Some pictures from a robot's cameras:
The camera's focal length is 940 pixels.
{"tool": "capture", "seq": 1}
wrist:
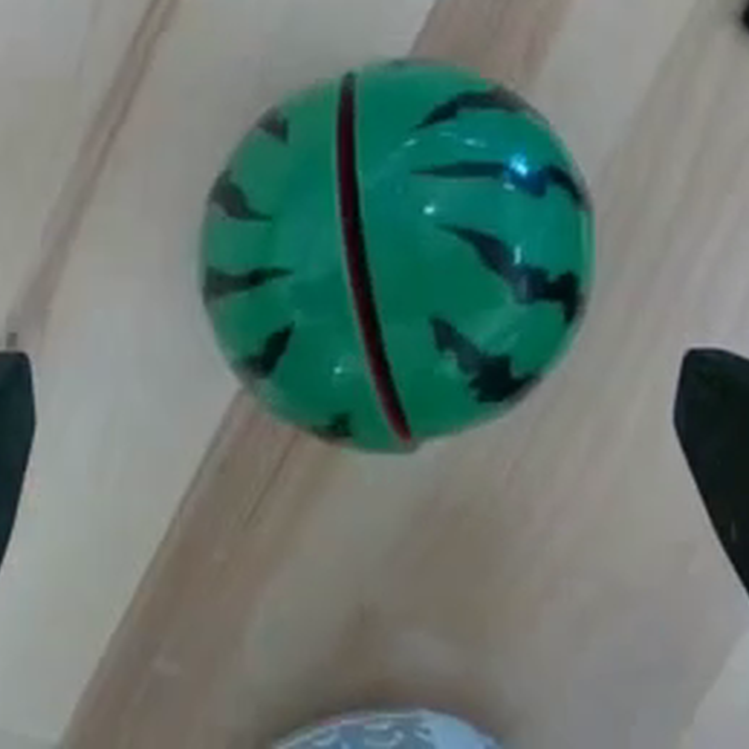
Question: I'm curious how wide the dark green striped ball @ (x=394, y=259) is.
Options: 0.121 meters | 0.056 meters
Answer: 0.056 meters

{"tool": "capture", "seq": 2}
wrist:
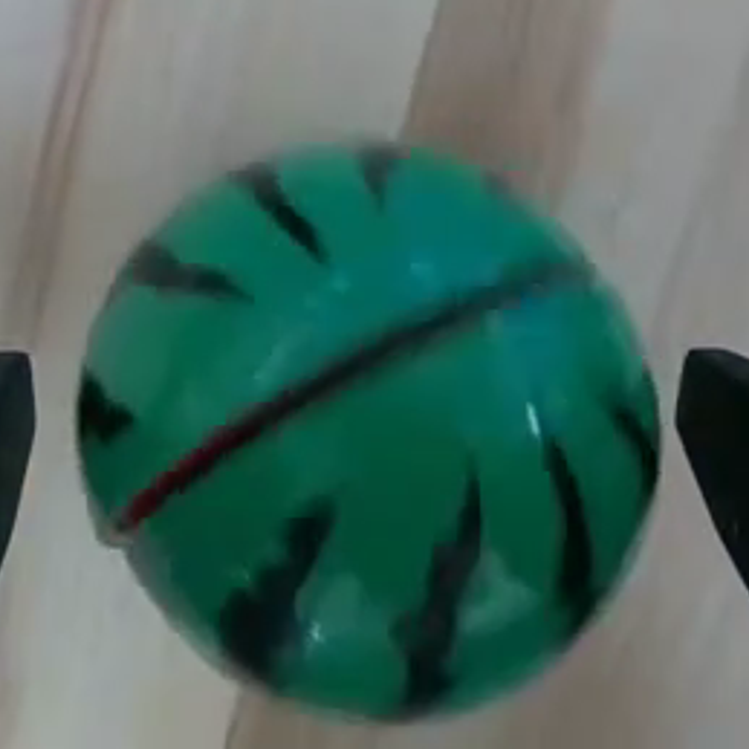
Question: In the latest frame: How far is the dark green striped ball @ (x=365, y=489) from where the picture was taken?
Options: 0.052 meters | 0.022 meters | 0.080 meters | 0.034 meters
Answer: 0.080 meters

